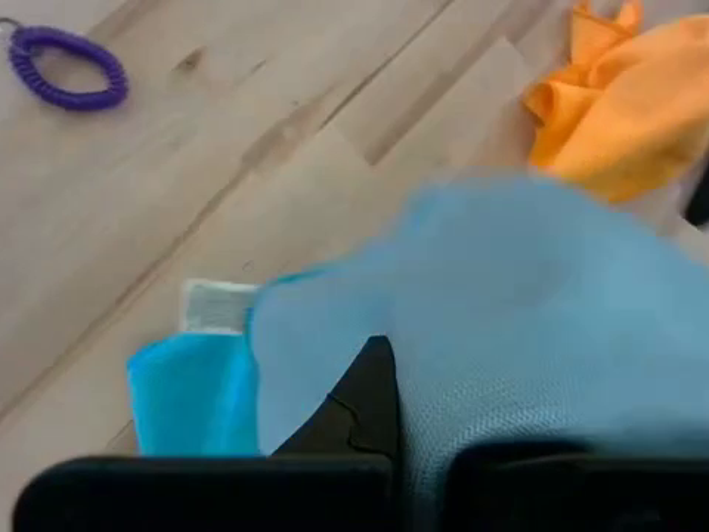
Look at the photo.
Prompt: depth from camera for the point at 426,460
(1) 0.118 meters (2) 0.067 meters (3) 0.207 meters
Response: (2) 0.067 meters

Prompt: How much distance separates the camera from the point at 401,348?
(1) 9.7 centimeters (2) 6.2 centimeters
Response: (1) 9.7 centimeters

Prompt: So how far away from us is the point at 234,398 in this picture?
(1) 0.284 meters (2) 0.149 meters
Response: (1) 0.284 meters

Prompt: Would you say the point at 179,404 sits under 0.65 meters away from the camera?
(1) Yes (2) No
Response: (1) Yes

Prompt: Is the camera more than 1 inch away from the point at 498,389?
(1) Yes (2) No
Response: (1) Yes

